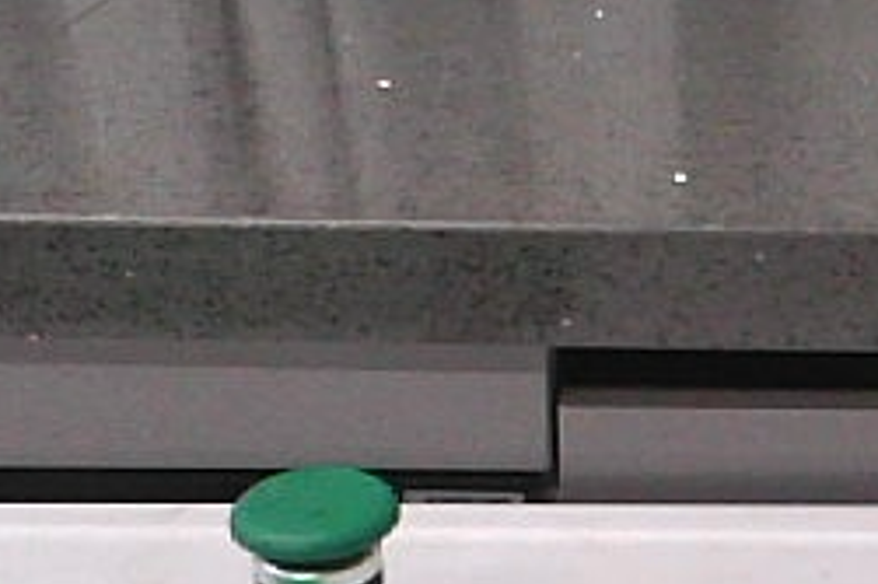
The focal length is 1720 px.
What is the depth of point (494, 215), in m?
0.526
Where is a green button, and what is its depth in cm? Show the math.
Location: (313, 515)
Opposite edges: (231, 524), (395, 508)
Apparent span = √((395 − 231)² + (524 − 508)²) = 165 px
Physical span ≈ 3.7 cm
Depth = focal length × physical span / apparent span = 1720 × 3.7 / 165 = 38.6 cm
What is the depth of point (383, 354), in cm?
53.8
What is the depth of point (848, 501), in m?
0.573
